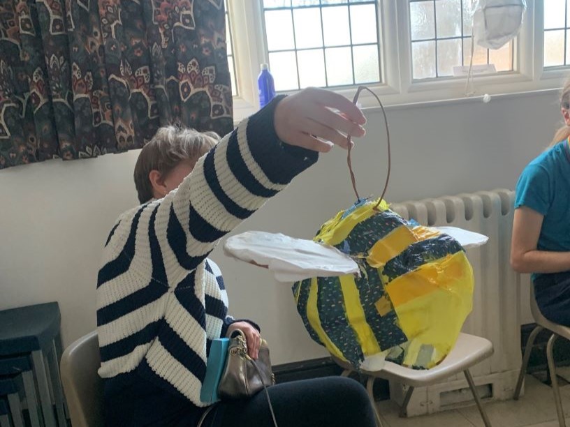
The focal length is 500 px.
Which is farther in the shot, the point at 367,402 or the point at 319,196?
the point at 319,196

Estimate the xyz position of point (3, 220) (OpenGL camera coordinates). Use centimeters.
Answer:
(-98, -2, -175)

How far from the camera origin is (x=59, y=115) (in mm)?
1643

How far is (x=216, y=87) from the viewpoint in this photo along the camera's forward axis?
173 centimetres

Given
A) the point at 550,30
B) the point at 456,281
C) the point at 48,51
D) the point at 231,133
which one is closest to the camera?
the point at 231,133

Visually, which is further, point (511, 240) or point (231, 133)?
point (511, 240)

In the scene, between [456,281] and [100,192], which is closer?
[456,281]

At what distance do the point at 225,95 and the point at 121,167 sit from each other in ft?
1.49

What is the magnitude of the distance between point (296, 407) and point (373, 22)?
5.59 feet

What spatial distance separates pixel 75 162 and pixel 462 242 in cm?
131

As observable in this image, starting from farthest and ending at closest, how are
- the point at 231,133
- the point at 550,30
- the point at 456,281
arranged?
1. the point at 550,30
2. the point at 456,281
3. the point at 231,133

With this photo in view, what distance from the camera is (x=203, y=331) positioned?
969 mm

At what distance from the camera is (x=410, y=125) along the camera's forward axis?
6.49 feet

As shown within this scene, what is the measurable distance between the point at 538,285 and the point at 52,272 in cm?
172

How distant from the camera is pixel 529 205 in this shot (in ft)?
5.43

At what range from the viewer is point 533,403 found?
1.99 meters

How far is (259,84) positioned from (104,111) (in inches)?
22.3

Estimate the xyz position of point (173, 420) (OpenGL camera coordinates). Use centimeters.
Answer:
(-22, -41, -98)

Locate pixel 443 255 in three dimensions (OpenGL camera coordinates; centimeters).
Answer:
(30, -8, -94)

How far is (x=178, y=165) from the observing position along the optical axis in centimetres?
113

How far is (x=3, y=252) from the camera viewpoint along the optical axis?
1769mm

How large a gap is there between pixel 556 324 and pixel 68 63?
6.03 ft

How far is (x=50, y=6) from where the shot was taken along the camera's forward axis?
5.25 ft
